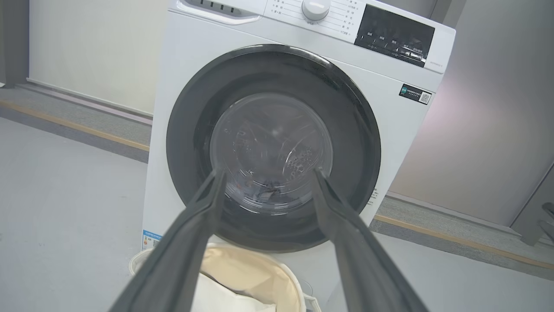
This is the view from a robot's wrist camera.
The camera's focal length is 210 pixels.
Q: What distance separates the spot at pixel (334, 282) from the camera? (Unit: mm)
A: 596 millimeters
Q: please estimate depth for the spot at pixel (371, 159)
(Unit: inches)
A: 17.9 inches
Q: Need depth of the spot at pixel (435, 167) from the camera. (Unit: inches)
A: 52.0 inches
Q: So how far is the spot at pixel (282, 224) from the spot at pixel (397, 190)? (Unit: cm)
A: 118.3 centimeters
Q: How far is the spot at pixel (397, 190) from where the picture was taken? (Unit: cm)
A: 140.9 centimeters
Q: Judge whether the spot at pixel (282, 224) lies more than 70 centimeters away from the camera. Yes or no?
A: No
